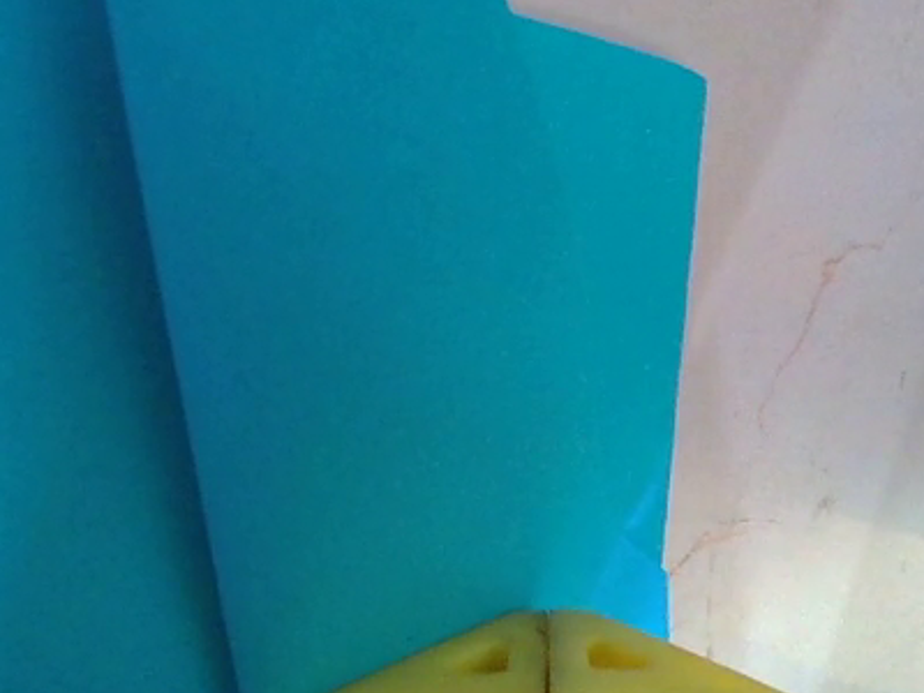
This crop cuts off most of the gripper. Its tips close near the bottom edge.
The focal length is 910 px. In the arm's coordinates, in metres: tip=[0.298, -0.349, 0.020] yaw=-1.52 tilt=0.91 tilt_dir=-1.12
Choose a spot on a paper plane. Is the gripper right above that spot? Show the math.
Paper plane: at (373, 301)
Spot straight below the gripper: (513, 646)
Offset right in the image ≈ -0.021 m
Offset up in the image ≈ 0.039 m
Image right, in the arm's axes = (cos(yaw), sin(yaw)) = (cos(-1.52), sin(-1.52)) = (0.051, -0.999)
Image up, in the arm's axes = (-sin(yaw), cos(yaw)) = (0.999, 0.051)
Move = offset right * image right + offset up * image up = -0.021 * (0.051, -0.999) + 0.039 * (0.999, 0.051) = (0.038, 0.023) m
Goal = tip + move = (0.298, -0.349) + (0.038, 0.023) = (0.336, -0.326) m
Length of the move = sqrt(0.038^2 + 0.023^2) = 0.044 m
Lined up (within 0.02 m)? 0.044 >= 0.02, so no
